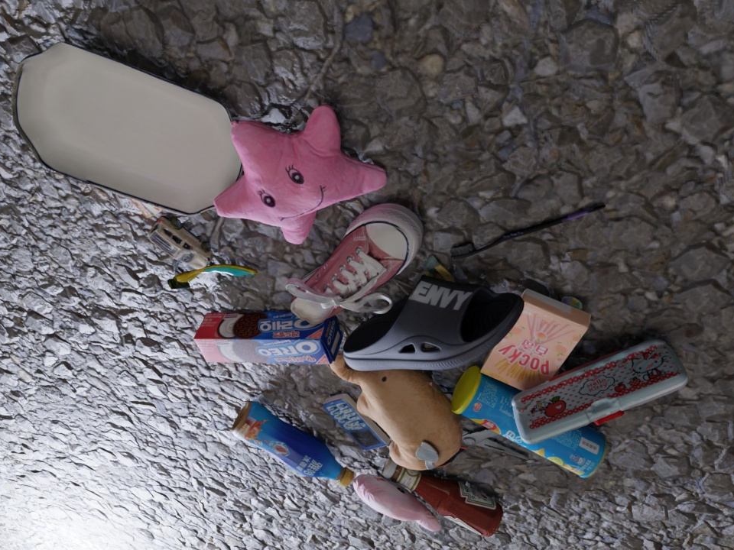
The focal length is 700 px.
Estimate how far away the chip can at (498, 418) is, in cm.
97.0
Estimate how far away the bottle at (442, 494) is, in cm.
115.4
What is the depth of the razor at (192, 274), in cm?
97.1
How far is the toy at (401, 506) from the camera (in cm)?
118.2
